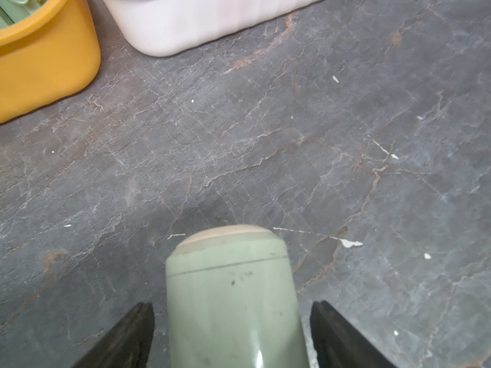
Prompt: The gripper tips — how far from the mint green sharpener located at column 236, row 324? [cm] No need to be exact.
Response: It's 3 cm.

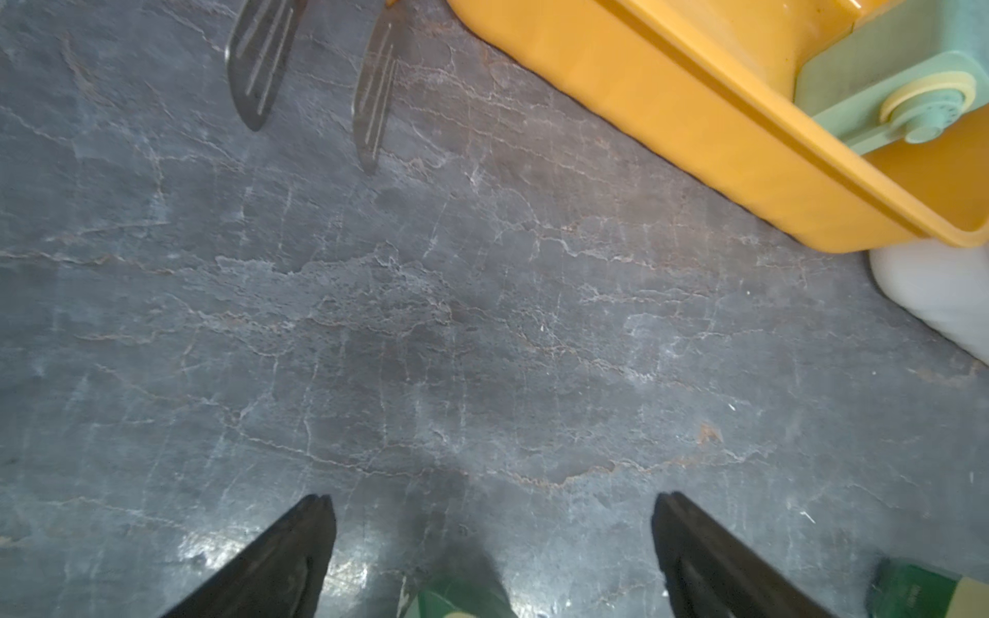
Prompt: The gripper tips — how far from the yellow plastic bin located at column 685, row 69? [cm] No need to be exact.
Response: It's 17 cm.

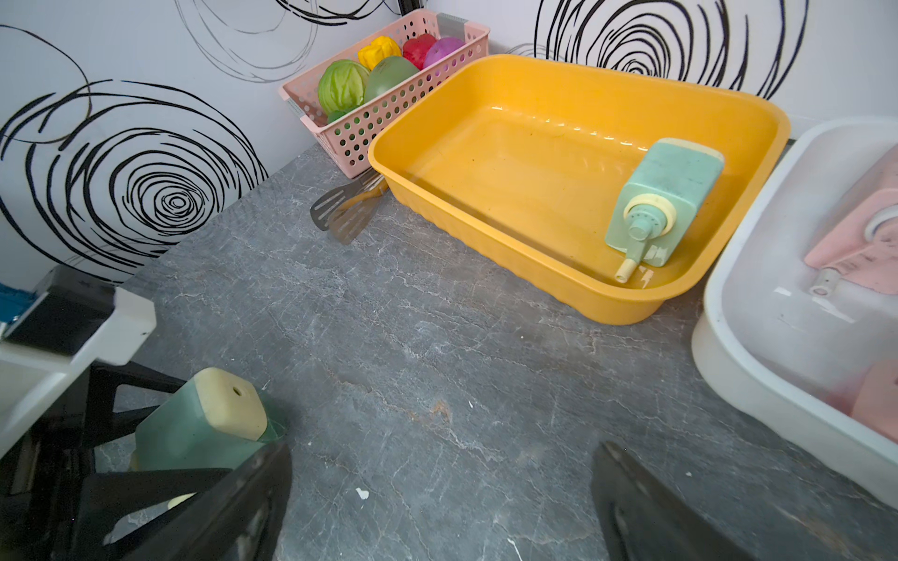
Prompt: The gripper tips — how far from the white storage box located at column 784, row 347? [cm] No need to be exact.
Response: It's 29 cm.

